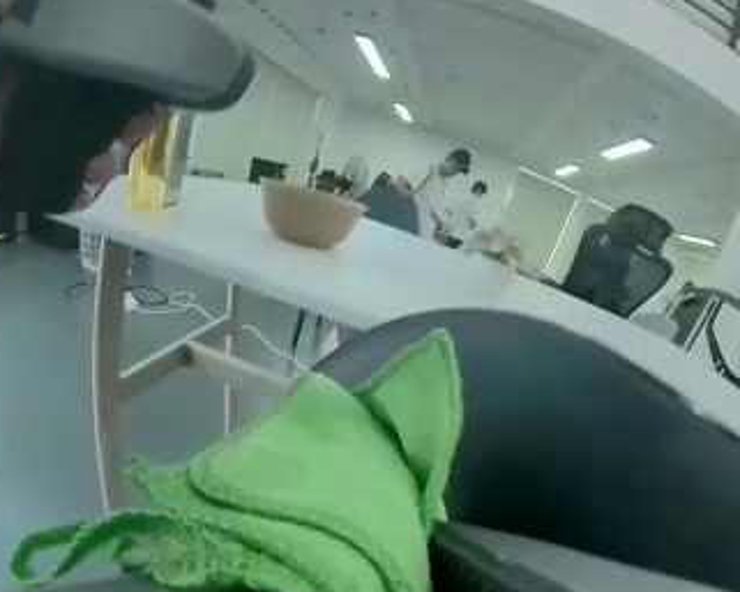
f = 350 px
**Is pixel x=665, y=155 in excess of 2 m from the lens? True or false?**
True

